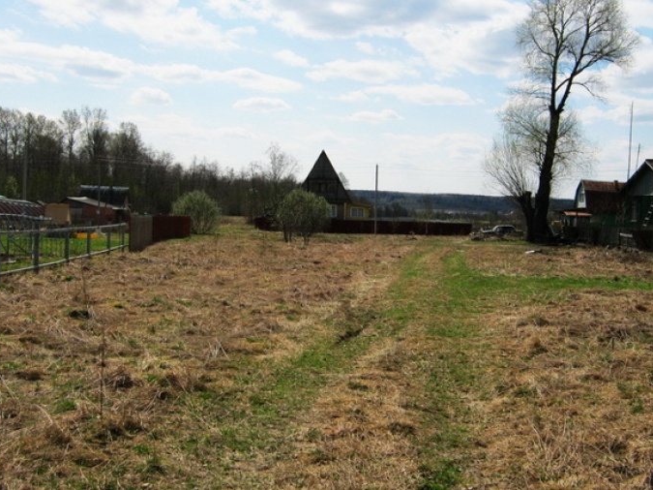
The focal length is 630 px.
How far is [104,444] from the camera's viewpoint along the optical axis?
4.83m

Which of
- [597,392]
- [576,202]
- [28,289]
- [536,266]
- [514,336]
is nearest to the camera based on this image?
[597,392]

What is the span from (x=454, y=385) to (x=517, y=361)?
1.29 meters

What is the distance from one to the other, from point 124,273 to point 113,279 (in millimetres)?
1437

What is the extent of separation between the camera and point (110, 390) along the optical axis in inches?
239

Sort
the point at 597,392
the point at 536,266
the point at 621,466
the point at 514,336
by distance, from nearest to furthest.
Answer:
the point at 621,466
the point at 597,392
the point at 514,336
the point at 536,266

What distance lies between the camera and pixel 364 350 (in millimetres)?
9047

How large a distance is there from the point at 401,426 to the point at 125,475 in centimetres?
235

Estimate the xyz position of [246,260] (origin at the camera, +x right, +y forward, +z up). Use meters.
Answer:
(-2.92, 23.12, -0.58)

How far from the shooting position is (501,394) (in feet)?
22.2

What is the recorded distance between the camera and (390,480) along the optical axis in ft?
14.5

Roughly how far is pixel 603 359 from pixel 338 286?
29.5 ft

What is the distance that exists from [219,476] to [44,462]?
1202 millimetres

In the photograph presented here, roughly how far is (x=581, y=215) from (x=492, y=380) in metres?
62.4

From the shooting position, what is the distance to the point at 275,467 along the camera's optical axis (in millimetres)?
4632

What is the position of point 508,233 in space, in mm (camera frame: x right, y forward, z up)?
(16775, 58575, 1023)

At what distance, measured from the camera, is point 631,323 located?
32.2 ft

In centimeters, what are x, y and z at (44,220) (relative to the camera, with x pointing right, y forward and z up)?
(-1203, 2712, 105)

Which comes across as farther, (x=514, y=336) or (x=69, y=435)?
(x=514, y=336)

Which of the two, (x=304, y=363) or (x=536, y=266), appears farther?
(x=536, y=266)

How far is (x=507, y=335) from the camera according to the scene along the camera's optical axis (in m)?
9.95

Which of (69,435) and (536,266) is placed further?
(536,266)

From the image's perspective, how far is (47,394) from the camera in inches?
231
